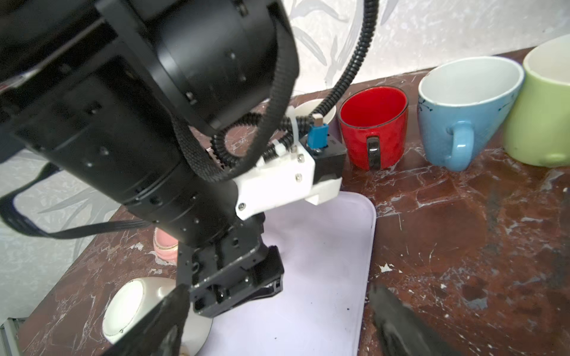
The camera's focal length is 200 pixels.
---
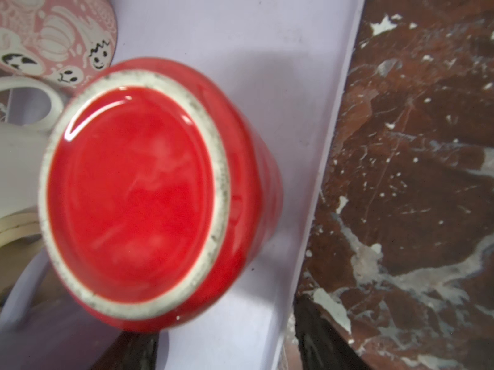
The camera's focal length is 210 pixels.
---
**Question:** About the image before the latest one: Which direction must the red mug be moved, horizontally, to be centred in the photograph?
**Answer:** Left

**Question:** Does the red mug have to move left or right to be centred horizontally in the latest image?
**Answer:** Right

